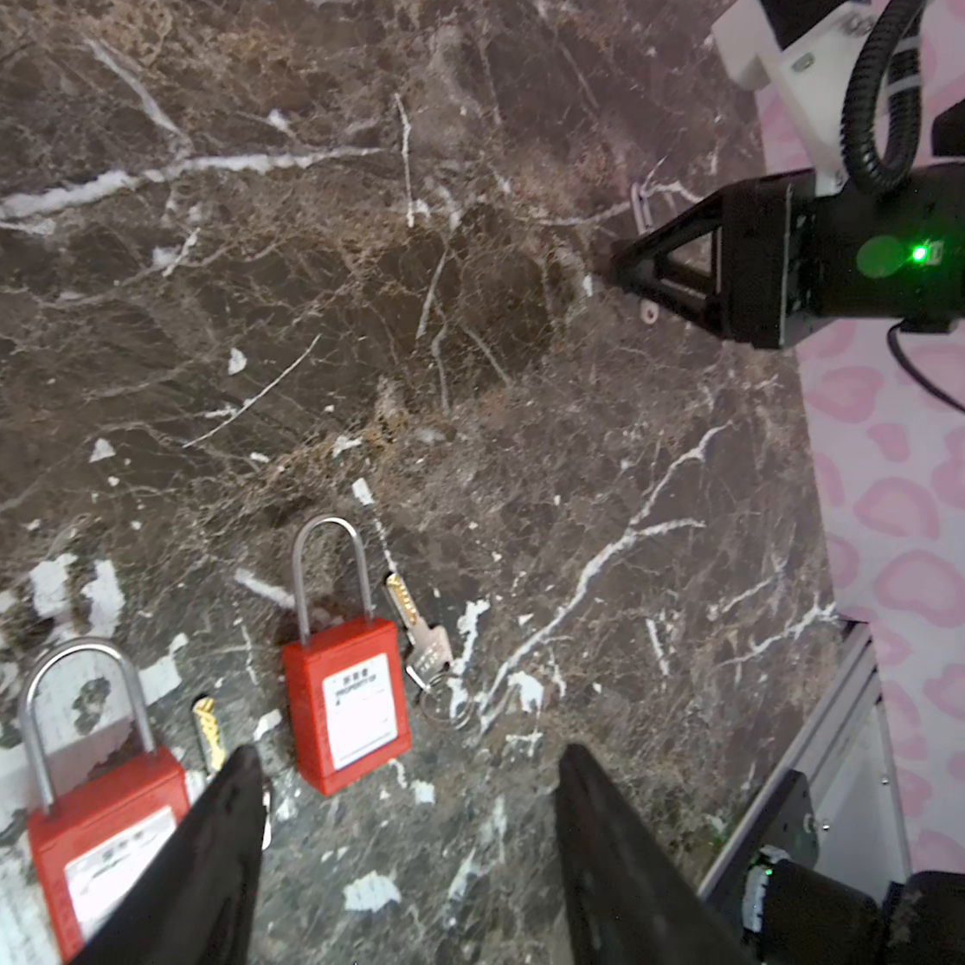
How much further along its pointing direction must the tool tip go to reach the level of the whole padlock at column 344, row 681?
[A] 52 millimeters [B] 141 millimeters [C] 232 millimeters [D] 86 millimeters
[D] 86 millimeters
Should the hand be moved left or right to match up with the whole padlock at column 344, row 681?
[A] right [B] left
[B] left
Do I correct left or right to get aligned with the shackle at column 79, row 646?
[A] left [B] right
[A] left
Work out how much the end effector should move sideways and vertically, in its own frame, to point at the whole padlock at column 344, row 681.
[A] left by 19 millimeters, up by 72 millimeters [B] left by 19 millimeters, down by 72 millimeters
[B] left by 19 millimeters, down by 72 millimeters
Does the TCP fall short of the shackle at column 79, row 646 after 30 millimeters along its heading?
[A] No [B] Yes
[B] Yes
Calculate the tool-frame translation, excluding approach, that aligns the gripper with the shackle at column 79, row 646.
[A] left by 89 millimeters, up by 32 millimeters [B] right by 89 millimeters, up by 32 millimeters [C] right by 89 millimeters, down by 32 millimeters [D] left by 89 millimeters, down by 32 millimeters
[D] left by 89 millimeters, down by 32 millimeters
